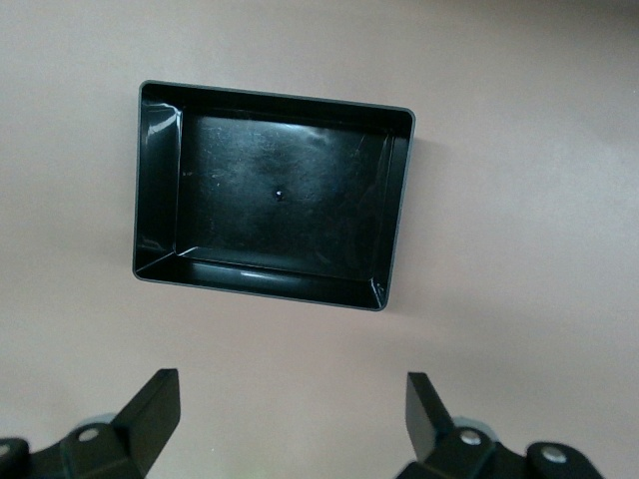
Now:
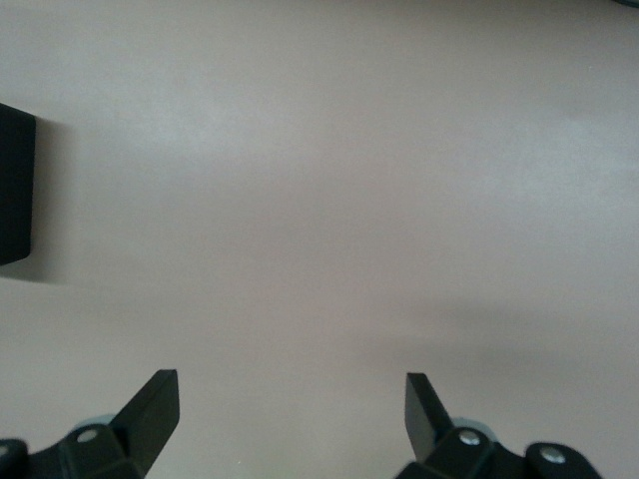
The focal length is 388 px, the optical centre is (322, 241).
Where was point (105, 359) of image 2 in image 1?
[88, 333]
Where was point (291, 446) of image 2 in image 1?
[268, 443]
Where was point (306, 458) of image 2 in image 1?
[281, 457]
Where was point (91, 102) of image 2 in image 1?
[99, 64]
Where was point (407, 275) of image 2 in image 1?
[409, 286]
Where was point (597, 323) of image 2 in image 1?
[599, 360]
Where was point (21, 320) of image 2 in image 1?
[6, 283]
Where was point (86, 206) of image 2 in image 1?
[84, 173]
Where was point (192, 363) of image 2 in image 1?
[176, 348]
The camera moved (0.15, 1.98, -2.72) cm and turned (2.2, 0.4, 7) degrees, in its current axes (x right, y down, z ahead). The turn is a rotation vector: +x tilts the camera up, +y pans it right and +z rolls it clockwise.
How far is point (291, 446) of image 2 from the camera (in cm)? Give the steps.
Match in image 1: (268, 443)
Lens distortion: small
With the camera's turn undone = (268, 443) rotated by (-2.2, -0.4, -7) degrees = (291, 468)
Disparity in y = 468 - 446 = 22 px
Pixels from centre = 468 - 241 = 227 px
Depth = (focal length · move down - pixels from centre · move ahead) / disparity = (388 · 1.98 - 227 · (-2.72)) / 22 = (768.24 - (-617.44)) / 22 = 1385.68 / 22 = 63.0 cm
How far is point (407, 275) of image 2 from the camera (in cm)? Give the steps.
Match in image 1: (409, 286)
Lens distortion: small
With the camera's turn undone = (409, 286) rotated by (-2.2, -0.4, -7) degrees = (412, 290)
Disparity in y = 290 - 275 = 15 px
Pixels from centre = 290 - 241 = 49 px
Depth = (focal length · move down - pixels from centre · move ahead) / disparity = (388 · 1.98 - 49 · (-2.72)) / 15 = (768.24 - (-133.28)) / 15 = 901.52 / 15 = 60.1 cm
